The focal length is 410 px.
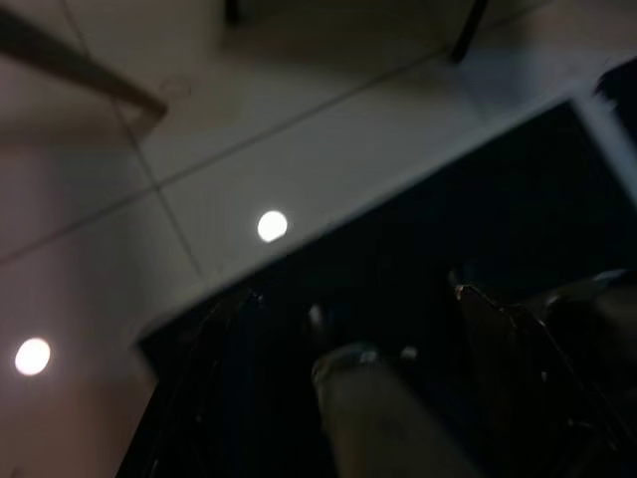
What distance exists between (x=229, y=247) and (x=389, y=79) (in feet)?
1.483

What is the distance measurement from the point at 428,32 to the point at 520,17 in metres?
0.203

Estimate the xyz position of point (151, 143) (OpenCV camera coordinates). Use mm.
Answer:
(-301, -168, 696)

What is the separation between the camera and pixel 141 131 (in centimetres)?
69.5

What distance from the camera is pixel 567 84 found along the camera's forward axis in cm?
83.4

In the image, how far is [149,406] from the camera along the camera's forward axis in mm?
69

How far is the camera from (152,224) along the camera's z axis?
689 millimetres

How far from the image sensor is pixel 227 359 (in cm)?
8.0

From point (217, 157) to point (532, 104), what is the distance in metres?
0.639

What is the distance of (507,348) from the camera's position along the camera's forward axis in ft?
0.279

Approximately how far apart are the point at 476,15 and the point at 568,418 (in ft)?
2.724

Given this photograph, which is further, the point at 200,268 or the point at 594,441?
the point at 200,268

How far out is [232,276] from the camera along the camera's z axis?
0.680 meters

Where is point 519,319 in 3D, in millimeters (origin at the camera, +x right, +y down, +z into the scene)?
(40, 16, 84)

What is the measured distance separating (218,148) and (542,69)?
2.229ft

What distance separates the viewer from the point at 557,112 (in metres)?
0.800

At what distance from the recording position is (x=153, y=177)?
0.693 metres

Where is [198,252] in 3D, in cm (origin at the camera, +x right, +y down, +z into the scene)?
(-21.8, 2.0, 69.3)

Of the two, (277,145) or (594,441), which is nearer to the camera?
(594,441)

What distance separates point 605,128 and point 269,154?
67.5 centimetres

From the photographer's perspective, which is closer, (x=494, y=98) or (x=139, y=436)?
(x=139, y=436)
